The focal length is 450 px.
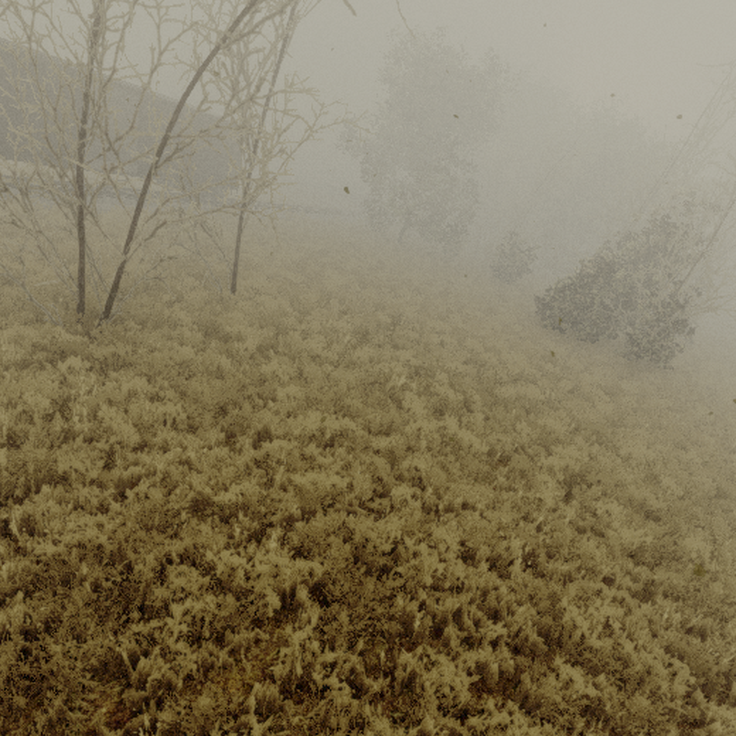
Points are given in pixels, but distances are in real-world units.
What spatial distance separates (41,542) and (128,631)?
5.01ft

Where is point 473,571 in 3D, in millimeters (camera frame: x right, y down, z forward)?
(1364, 2615, 5671)

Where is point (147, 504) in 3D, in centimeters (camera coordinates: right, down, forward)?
(-250, 157, 524)

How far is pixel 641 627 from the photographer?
17.7ft

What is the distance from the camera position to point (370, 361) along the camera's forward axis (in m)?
11.9

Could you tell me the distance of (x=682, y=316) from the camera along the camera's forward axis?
657 inches

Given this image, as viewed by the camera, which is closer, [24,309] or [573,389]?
[24,309]

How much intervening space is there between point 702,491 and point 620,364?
10.4 meters

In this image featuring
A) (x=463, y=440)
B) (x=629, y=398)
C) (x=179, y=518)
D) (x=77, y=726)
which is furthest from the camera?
(x=629, y=398)

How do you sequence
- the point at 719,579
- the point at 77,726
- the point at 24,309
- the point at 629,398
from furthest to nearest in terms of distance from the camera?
the point at 629,398 → the point at 24,309 → the point at 719,579 → the point at 77,726

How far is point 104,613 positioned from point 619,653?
213 inches

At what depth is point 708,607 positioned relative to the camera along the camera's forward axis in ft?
19.1

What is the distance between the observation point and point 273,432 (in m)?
7.54

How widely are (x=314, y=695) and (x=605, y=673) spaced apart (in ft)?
10.3

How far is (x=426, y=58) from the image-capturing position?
28709 mm

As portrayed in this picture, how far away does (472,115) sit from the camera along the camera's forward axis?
31176 millimetres

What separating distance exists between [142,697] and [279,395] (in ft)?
17.1

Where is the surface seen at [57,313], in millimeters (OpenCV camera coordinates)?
(-6129, -1062, 9332)

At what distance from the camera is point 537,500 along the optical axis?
7.35 meters

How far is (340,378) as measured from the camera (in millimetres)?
9944

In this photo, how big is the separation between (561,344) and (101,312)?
15933 mm

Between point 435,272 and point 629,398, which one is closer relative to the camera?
point 629,398

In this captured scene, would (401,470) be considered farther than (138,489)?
Yes
